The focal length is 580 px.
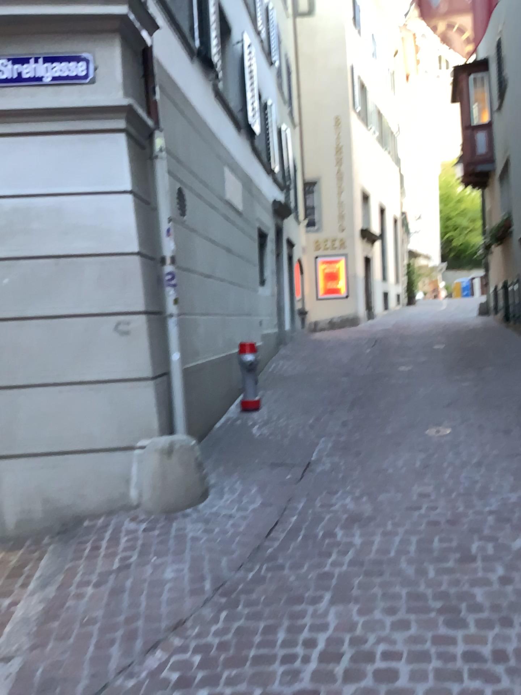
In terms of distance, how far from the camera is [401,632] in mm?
2332

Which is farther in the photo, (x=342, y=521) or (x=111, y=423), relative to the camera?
(x=111, y=423)

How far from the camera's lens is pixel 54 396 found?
3.95m

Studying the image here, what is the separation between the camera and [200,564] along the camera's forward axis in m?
3.16

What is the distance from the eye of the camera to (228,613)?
8.74 ft

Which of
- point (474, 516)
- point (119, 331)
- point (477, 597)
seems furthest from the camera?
point (119, 331)

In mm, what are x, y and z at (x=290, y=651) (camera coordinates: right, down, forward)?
(124, 1240, 2316)

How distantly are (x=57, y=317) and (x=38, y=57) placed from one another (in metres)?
1.74

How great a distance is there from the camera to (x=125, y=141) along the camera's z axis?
405 centimetres

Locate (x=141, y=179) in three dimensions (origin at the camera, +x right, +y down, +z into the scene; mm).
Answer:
(-836, -1136, 4117)

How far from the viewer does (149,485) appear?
378 centimetres

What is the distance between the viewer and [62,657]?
2.51 m

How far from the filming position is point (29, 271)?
393cm

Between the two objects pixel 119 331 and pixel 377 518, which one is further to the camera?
pixel 119 331

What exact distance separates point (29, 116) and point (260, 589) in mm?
3251

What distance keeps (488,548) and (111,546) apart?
6.97ft

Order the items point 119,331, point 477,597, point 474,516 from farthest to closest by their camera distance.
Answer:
1. point 119,331
2. point 474,516
3. point 477,597

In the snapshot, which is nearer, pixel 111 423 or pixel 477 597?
pixel 477 597

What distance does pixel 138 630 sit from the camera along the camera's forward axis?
104 inches

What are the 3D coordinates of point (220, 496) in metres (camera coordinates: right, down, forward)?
(-0.28, 1.10, 4.10)

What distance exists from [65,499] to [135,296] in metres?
1.46

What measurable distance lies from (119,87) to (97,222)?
97cm

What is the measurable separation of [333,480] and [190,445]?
1.11 m
